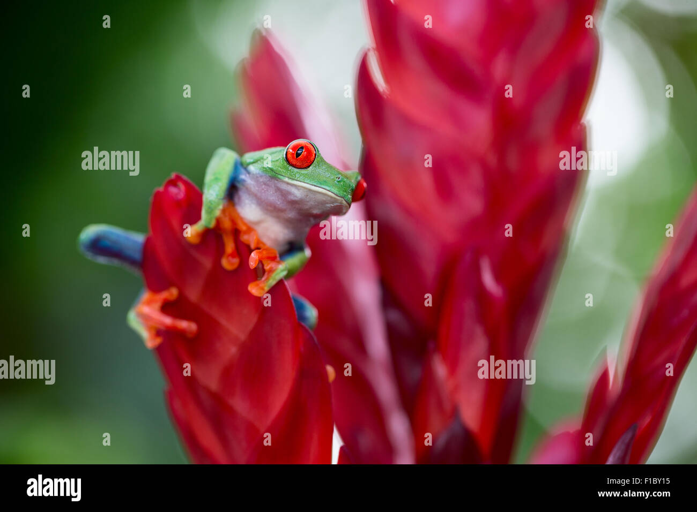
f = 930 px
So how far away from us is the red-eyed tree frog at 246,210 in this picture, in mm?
189 millimeters

